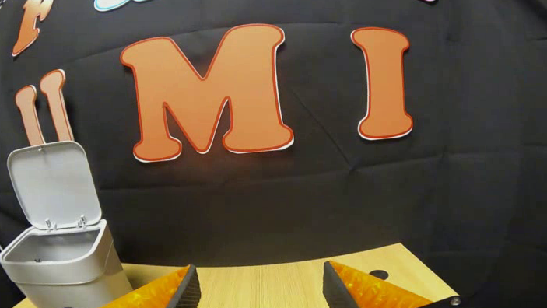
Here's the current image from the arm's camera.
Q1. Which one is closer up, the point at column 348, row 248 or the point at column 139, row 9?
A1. the point at column 139, row 9

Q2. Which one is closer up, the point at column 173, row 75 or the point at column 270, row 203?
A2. the point at column 173, row 75

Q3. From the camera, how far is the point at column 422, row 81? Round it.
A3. roughly 26 inches

